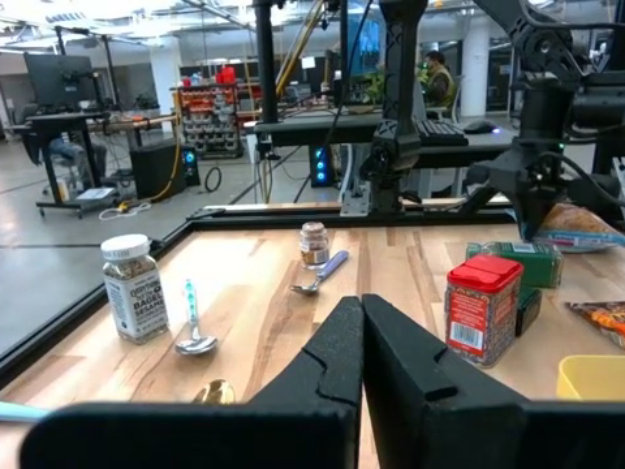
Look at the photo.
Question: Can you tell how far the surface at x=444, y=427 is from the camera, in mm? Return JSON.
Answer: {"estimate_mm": 52}

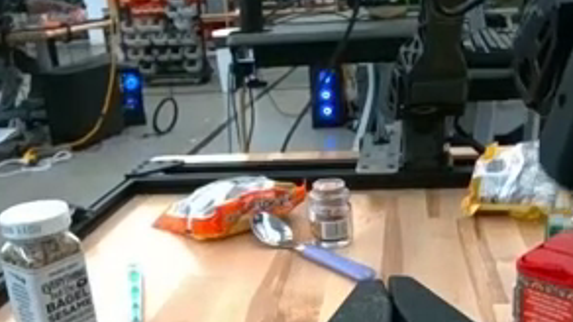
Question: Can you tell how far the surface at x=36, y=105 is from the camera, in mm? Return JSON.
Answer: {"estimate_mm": 4725}

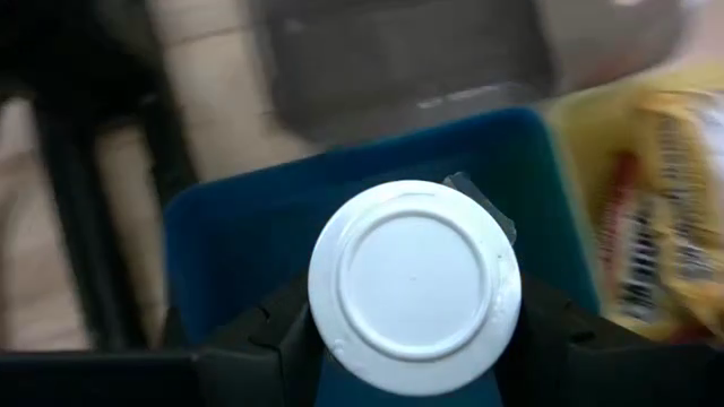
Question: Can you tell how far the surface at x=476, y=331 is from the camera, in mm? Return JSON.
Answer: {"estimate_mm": 72}

